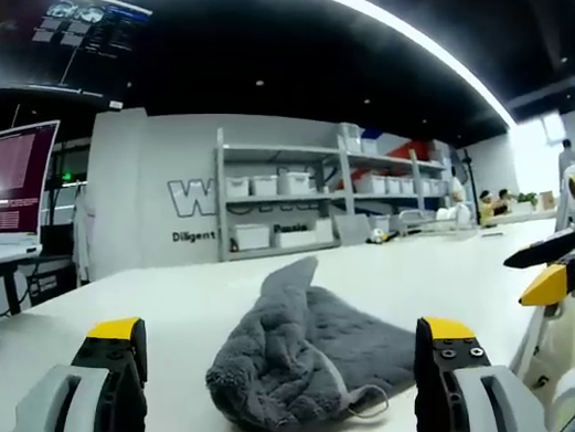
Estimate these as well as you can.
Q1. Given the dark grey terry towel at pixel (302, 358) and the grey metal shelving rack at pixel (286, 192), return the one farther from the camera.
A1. That's the grey metal shelving rack.

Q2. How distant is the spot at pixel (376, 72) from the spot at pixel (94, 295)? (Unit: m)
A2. About 3.485 metres.

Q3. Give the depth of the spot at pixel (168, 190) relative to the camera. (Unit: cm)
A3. Approximately 261.8 centimetres.

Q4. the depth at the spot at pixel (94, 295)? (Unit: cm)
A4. 43.7 centimetres, roughly.

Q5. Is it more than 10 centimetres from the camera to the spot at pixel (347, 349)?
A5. yes

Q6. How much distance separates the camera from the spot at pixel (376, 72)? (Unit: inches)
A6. Its depth is about 100.9 inches.

